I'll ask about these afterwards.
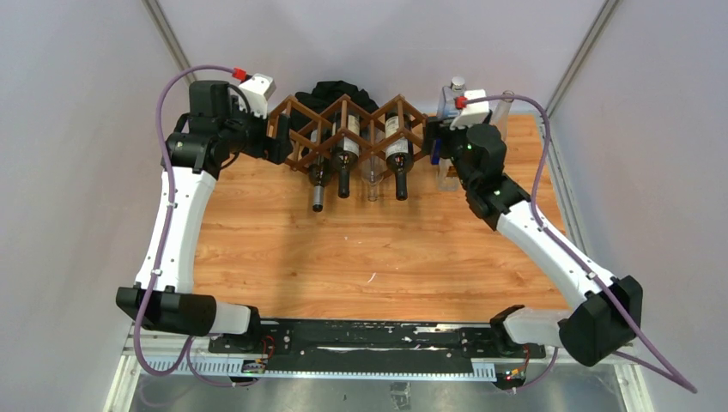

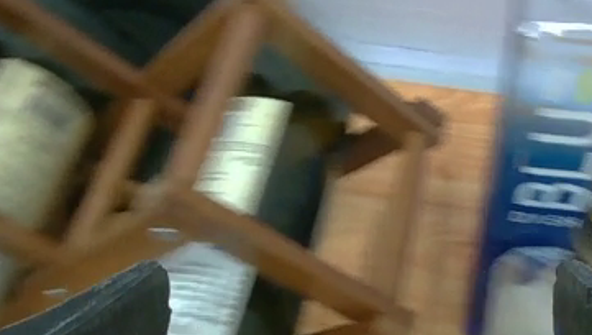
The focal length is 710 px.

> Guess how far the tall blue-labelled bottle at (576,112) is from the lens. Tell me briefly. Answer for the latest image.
About 10.2 inches.
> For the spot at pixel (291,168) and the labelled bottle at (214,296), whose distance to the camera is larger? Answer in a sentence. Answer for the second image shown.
The spot at pixel (291,168) is further away.
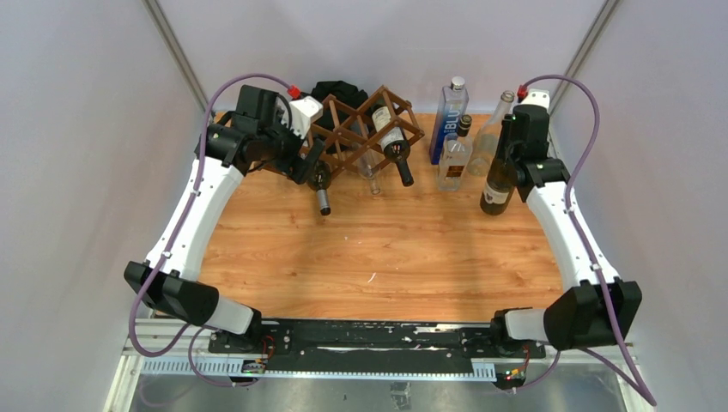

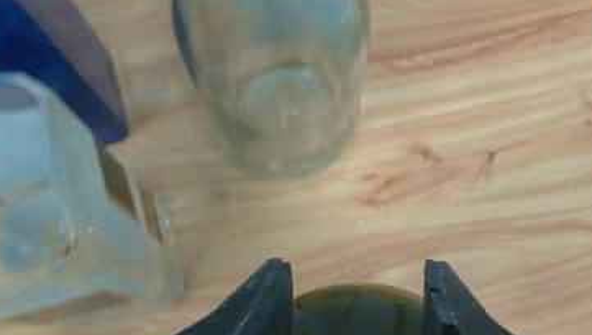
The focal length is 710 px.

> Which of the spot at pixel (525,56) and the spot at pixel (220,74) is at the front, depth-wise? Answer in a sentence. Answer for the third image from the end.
The spot at pixel (525,56) sits closer.
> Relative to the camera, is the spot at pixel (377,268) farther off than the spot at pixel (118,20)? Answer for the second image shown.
No
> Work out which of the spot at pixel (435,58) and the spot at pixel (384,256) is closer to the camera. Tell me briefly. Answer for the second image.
Going with the spot at pixel (384,256).
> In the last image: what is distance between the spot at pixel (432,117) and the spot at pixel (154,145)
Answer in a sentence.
They're about 6.4 inches apart.
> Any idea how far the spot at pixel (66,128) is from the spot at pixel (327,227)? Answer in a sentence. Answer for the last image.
The distance is about 7.7 inches.
